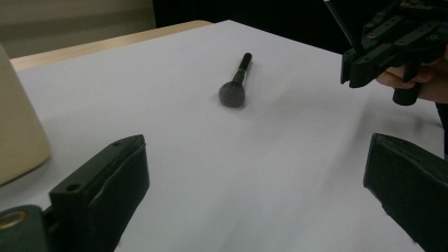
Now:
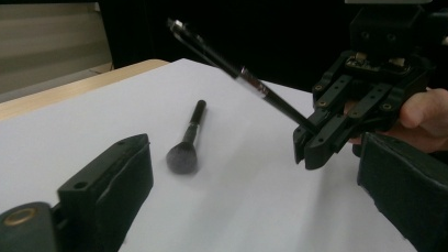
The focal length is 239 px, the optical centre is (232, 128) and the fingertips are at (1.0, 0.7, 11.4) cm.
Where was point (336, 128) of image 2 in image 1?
[382, 51]
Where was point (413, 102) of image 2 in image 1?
out of view
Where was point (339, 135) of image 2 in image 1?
[383, 60]
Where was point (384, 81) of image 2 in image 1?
[435, 19]
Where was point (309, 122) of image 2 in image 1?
[359, 44]
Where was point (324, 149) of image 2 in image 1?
[369, 68]
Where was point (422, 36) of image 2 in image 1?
out of view
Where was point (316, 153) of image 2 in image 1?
[361, 71]
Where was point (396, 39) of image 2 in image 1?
out of view
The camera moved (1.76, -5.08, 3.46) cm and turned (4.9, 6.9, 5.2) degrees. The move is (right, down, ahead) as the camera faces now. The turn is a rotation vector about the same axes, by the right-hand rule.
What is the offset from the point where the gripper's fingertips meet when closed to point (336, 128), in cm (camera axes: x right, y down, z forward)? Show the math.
In image 1: (382, 51)
Lens distortion: small
Without the rotation = (382, 51) rotated by (-4.9, -6.9, -5.2) degrees = (336, 66)
Shift in y = 66 - 128 = -62 px
Pixels from centre = 66 - 128 = -62 px
Depth = (focal length * move down - pixels from centre * move ahead) / shift = (239 * (-5.08) - (-62) * 3.46) / (-62) = (-1214.12 - (-214.52)) / (-62) = -999.6 / (-62) = 16.1 cm
Right of the camera = (x - centre x) * depth / focal length = (336 - 232) * 16.1 / 239 = 7.0 cm
Down from the camera = (y - centre y) * depth / focal length = (128 - 128) * 16.1 / 239 = 0.0 cm
Offset = (right, down, depth) - fingertips = (7.0, 0.0, 16.1) - (1.0, 0.7, 11.4) = (6.0, -0.7, 4.7) cm
Between the fingers? no
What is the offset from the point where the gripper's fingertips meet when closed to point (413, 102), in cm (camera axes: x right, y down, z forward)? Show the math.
In image 1: out of view, so can't triangulate
Depth by eye: about 17.4 cm
Right of the camera = (x - centre x) * depth / focal length = (413 - 232) * 17.4 / 239 = 13.2 cm
Down from the camera = (y - centre y) * depth / focal length = (102 - 128) * 17.4 / 239 = -1.9 cm
Offset = (right, down, depth) - fingertips = (13.2, -1.9, 17.4) - (1.0, 0.7, 11.4) = (12.2, -2.6, 6.0) cm
Between the fingers? no
